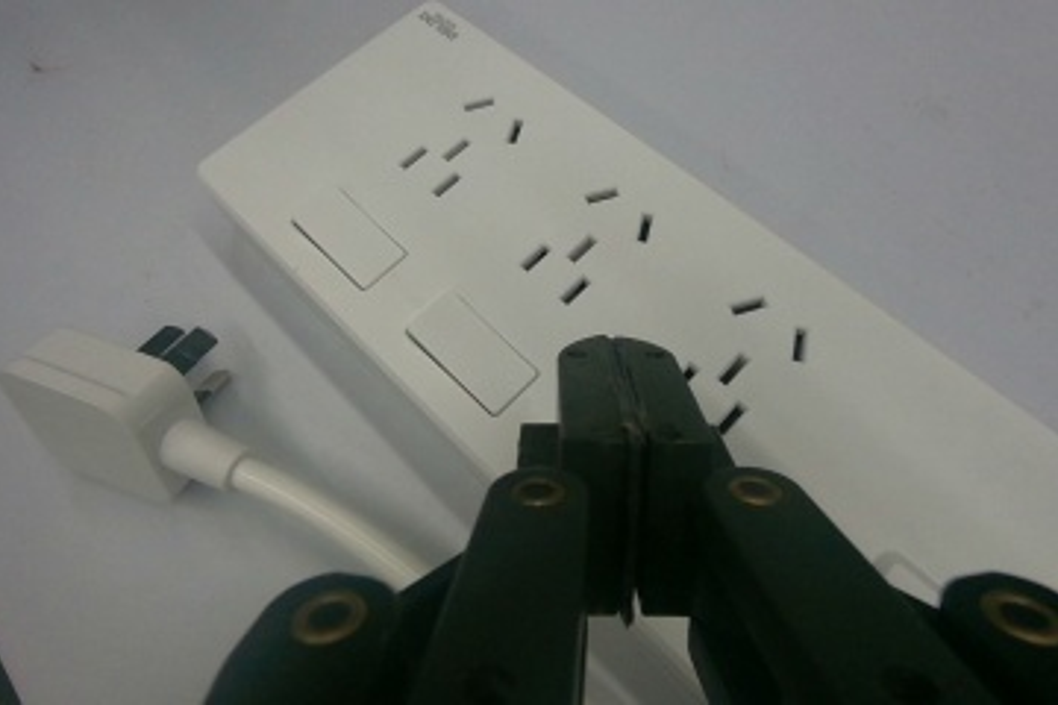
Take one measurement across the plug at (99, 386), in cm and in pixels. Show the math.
True span ≈ 3.5 cm
Opposite edges: (24, 357), (185, 419)
Apparent span = sqrt((185 - 24)^2 + (419 - 357)^2) = 173 px
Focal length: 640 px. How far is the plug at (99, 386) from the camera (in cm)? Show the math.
Distance from the camera = focal length * true span / apparent span = 640 * 3.5 / 173 = 12.9 cm
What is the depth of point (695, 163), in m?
0.19
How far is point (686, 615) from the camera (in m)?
0.08
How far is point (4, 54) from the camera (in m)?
0.22
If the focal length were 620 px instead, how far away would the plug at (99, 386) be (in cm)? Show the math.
Distance from the camera = focal length * true span / apparent span = 620 * 3.5 / 173 = 12.5 cm
